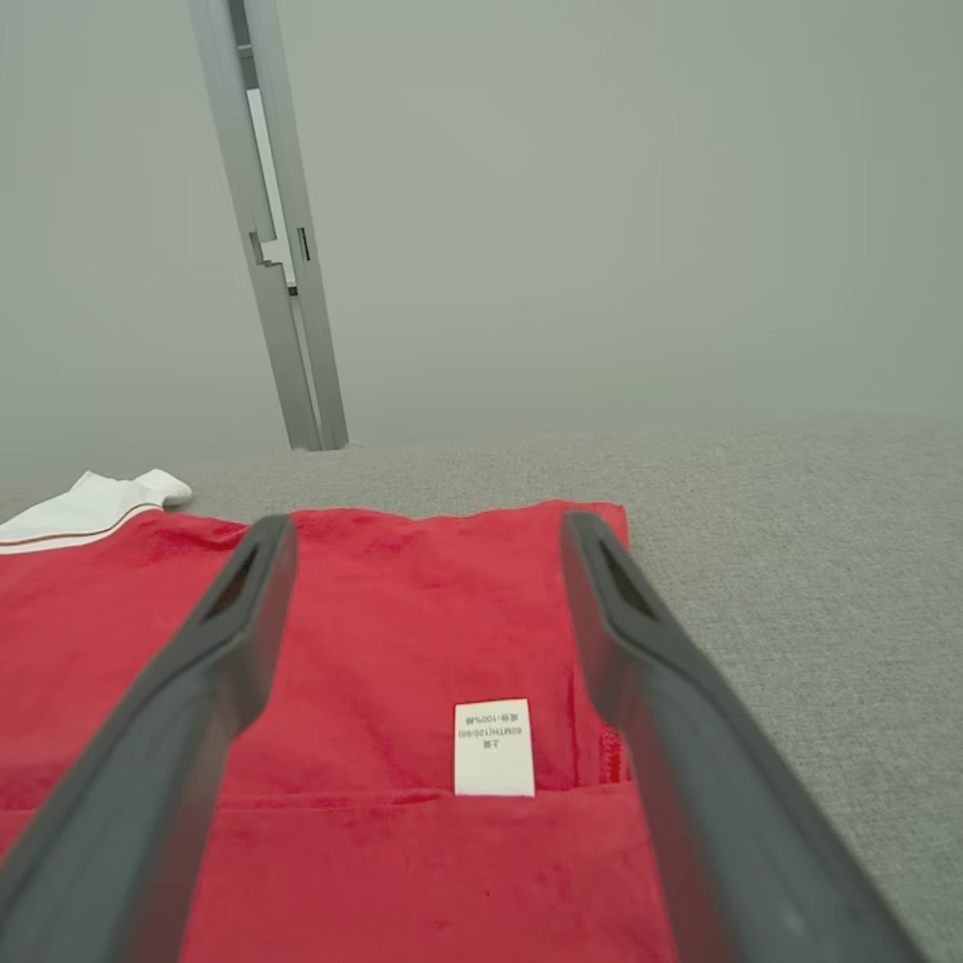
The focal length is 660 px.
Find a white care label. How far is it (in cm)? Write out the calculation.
Pixel: (495, 746)
Opposite edges: (494, 700), (494, 794)
Span in the image = 794 - 700 = 94 px
Physical span ~ 3.0 cm
Distance = focal length * physical span / span in the image = 660 * 3.0 / 94 = 21.1 cm
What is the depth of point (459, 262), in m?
0.72
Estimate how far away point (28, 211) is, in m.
0.73
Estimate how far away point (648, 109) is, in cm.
64.0
